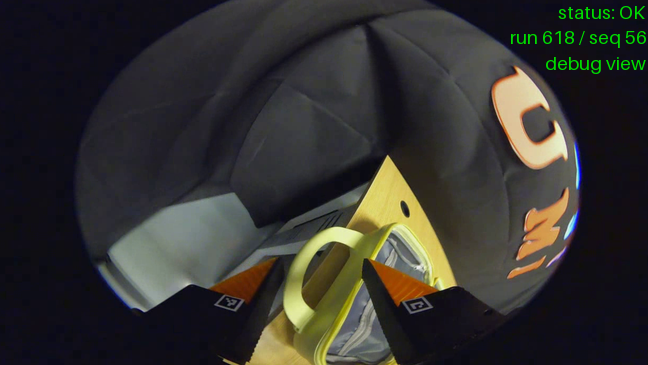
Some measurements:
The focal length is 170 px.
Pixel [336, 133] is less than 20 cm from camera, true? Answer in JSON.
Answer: {"result": false}
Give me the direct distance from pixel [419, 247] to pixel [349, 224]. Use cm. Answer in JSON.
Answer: {"result_cm": 17.3}
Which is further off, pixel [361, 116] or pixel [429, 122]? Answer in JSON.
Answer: {"result": "pixel [361, 116]"}
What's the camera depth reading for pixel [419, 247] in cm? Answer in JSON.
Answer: {"result_cm": 29.4}
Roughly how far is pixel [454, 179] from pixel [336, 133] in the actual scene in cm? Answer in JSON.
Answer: {"result_cm": 45.7}
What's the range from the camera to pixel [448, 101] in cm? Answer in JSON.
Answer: {"result_cm": 32.5}
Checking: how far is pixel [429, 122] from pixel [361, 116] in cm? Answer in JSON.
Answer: {"result_cm": 22.6}
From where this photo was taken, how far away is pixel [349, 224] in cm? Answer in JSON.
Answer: {"result_cm": 29.1}
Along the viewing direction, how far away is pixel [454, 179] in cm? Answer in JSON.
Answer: {"result_cm": 43.7}
